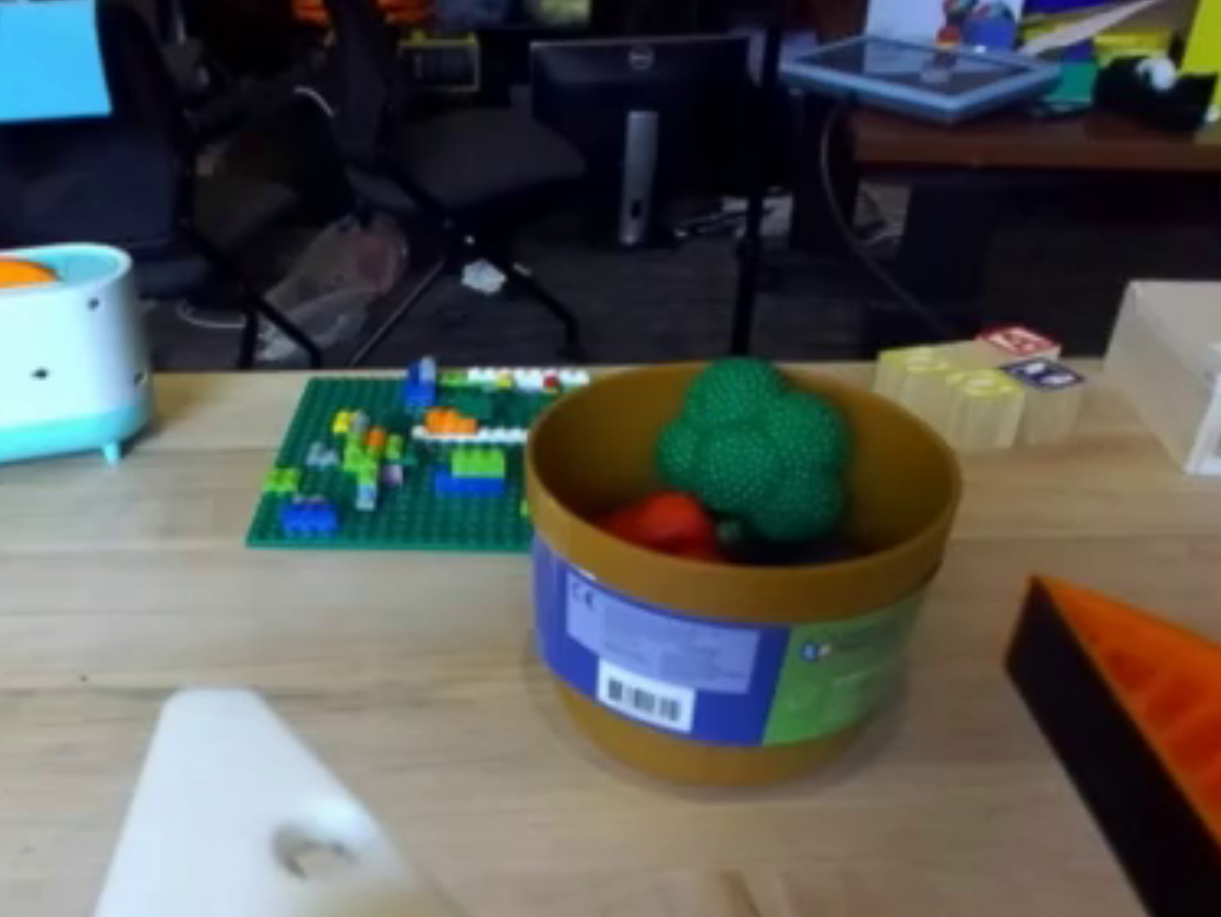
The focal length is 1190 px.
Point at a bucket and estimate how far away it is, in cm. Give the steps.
Location: (725, 666)
Opposite edges: (535, 574), (931, 574)
Apparent span = 931 - 535 = 396 px
True span ≈ 12.4 cm
Depth = focal length × true span / apparent span = 1190 × 12.4 / 396 = 37.3 cm
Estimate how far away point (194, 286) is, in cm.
214.9
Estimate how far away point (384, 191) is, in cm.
253.3
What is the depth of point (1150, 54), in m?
1.497
